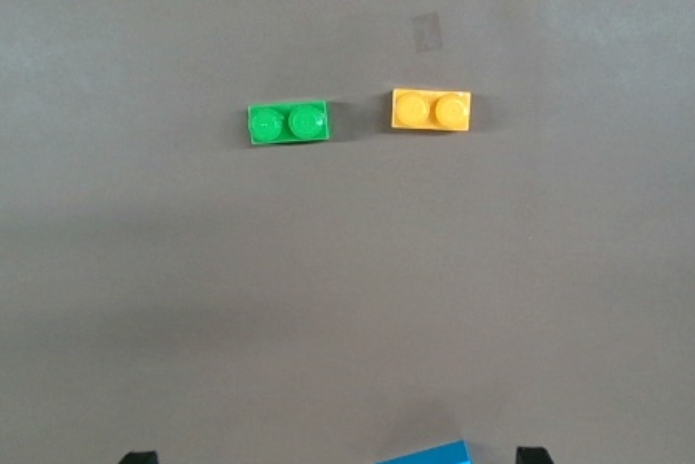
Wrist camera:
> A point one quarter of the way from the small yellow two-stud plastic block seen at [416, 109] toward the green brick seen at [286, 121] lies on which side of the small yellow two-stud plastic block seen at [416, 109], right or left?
Left
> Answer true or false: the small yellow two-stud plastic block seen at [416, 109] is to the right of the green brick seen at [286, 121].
True
